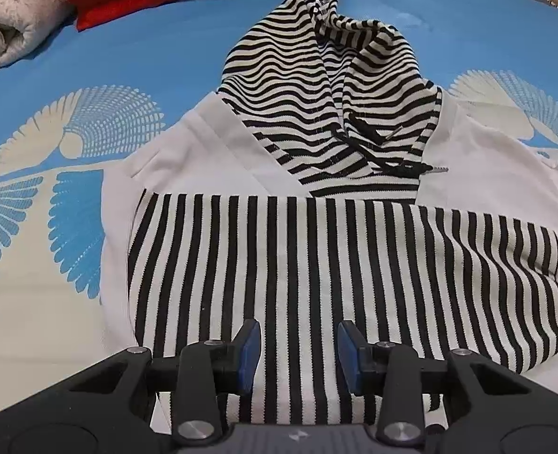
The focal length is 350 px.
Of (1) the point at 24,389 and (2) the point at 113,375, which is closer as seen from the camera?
(2) the point at 113,375

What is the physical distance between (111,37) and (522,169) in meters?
0.652

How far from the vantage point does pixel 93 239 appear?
0.293 m

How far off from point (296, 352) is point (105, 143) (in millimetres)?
308

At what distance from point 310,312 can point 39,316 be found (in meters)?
0.241

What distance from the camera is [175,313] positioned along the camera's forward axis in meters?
0.245

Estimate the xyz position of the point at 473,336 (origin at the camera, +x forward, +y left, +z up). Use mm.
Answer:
(229, -149, -83)

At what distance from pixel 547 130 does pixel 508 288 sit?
0.956 feet

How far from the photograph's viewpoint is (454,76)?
41.9cm

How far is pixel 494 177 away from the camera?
12.33 inches

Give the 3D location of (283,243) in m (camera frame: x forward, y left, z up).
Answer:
(0.275, -0.004, -0.013)

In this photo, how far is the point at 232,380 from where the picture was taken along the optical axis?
3.63 inches

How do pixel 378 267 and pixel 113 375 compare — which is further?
pixel 378 267

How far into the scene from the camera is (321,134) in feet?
1.115

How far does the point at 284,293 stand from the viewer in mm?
256

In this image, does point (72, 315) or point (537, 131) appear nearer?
point (72, 315)

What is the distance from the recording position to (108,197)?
0.986 ft
